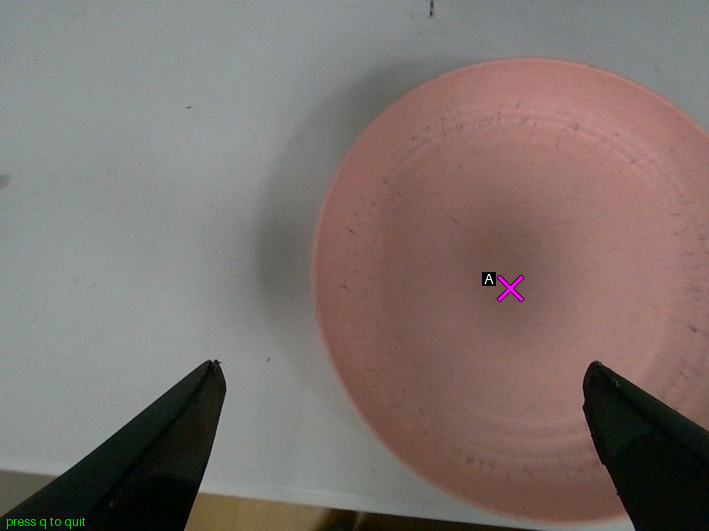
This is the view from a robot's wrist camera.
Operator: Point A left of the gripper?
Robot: no
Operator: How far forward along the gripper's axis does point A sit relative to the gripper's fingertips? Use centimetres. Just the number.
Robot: 11.9
